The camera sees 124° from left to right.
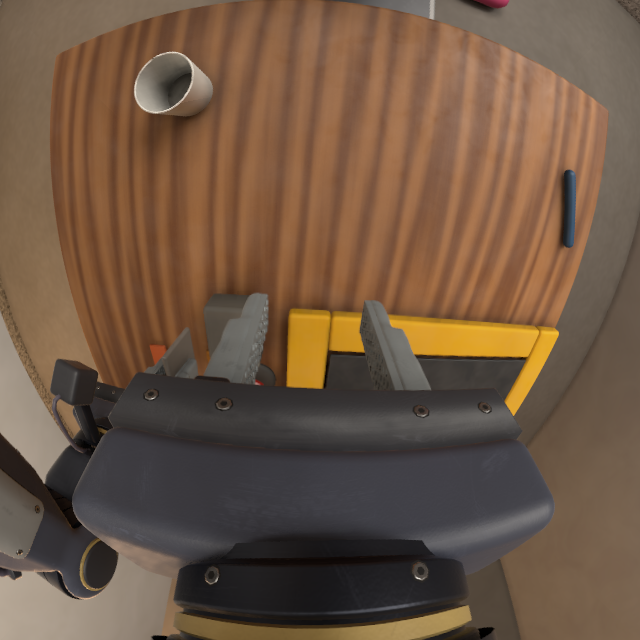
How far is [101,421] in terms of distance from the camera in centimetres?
17.7

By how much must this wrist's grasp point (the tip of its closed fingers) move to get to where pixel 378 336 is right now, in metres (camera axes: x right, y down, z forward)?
(0.028, 0.011, -0.036)

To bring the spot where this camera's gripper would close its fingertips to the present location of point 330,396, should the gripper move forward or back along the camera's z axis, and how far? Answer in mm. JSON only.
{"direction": "back", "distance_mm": 89}

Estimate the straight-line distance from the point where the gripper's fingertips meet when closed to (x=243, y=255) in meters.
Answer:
0.223

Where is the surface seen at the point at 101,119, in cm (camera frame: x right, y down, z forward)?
(-28.3, -26.0, 24.5)

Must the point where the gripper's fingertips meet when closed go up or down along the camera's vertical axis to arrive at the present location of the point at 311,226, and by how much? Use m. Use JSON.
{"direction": "up", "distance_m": 0.106}

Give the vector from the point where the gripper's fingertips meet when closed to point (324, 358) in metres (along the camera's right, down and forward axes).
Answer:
(0.009, 0.057, 0.243)

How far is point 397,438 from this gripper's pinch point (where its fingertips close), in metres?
0.107

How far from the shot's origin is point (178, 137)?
0.273m

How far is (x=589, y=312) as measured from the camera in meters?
1.230

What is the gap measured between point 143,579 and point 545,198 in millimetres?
1931

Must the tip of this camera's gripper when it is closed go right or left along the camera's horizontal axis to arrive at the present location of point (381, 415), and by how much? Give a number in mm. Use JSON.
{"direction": "right", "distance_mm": 18}

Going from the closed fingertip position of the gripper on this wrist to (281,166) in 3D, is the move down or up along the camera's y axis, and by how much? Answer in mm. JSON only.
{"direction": "up", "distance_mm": 168}

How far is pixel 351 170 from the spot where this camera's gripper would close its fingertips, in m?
0.218

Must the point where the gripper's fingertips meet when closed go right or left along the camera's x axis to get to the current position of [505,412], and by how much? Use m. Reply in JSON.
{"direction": "right", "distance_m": 0.056}

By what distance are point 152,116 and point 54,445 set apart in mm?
905

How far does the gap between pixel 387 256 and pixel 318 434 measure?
1.054ft

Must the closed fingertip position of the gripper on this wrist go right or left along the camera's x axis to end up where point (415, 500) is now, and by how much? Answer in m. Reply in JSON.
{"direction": "right", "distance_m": 0.021}

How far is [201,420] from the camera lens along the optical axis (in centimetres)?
6.3

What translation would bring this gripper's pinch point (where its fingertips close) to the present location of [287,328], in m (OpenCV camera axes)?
(-0.042, 0.016, 0.243)
